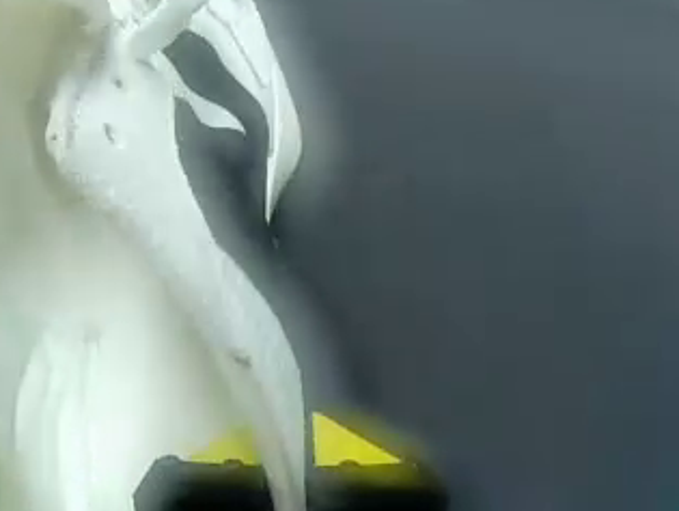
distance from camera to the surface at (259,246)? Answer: It's 18.0 cm away.
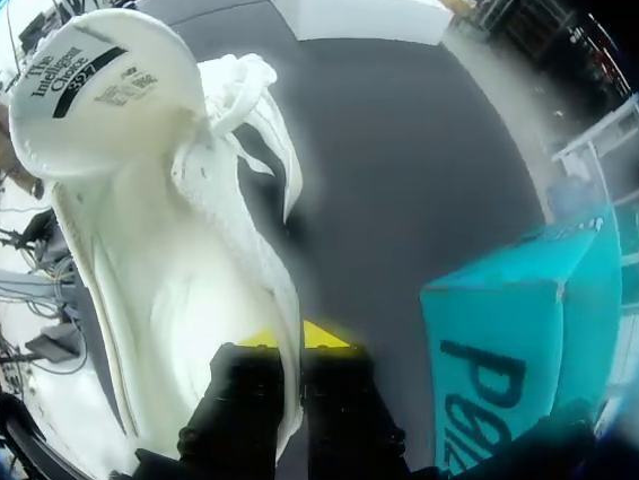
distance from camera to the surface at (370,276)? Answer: It's 22.2 cm away.
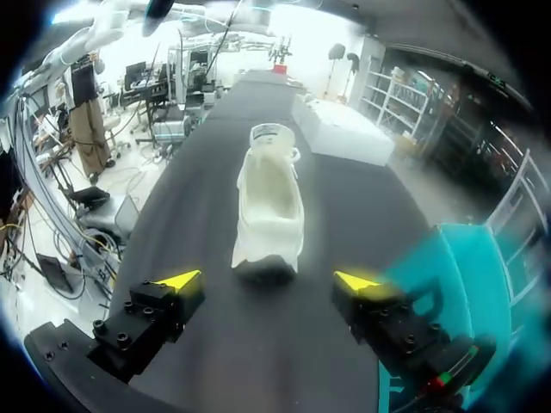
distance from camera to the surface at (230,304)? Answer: It's 20.8 cm away.
